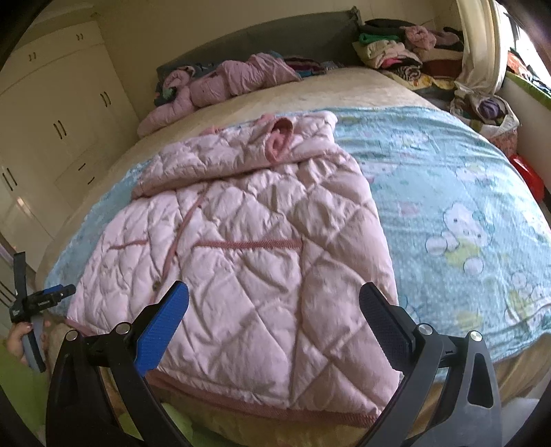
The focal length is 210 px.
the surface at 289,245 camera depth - 21.8 cm
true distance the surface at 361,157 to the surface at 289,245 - 25.3 cm
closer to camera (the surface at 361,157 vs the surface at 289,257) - the surface at 289,257
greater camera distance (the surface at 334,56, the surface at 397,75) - the surface at 334,56
